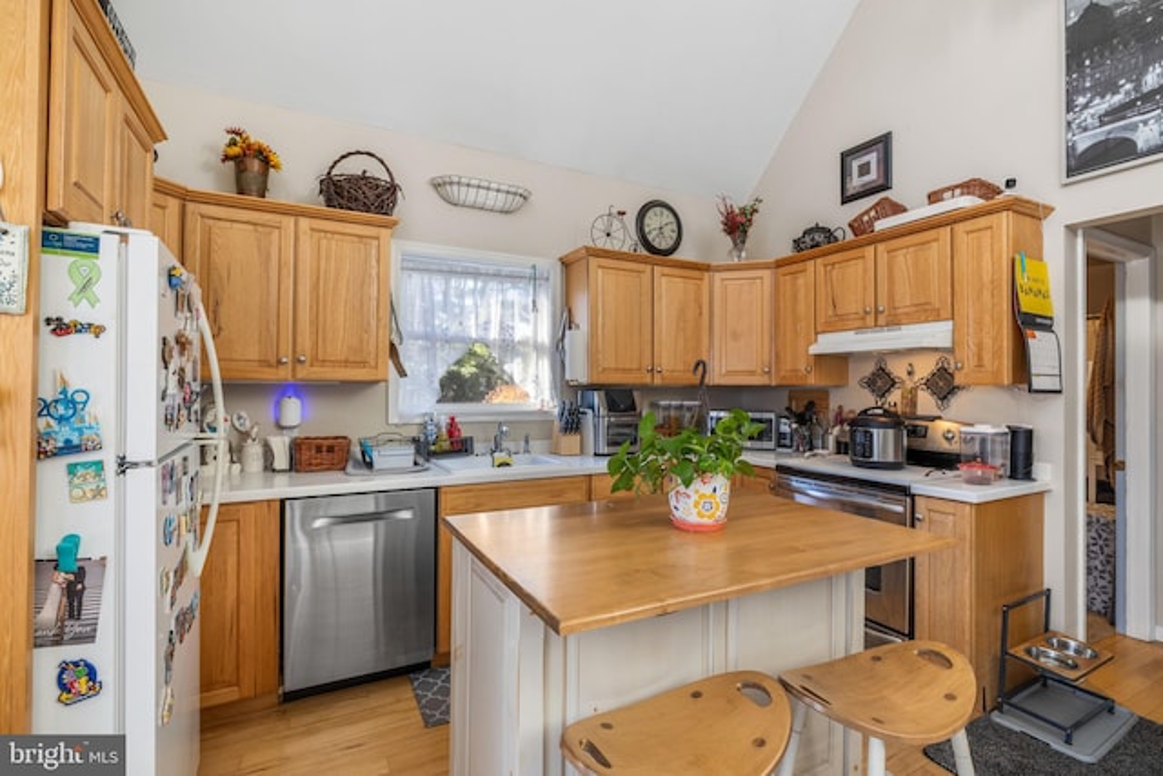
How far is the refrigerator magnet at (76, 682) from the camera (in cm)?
120.4
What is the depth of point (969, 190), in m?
2.730
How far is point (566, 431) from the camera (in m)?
3.463
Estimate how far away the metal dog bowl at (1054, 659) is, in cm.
232.5
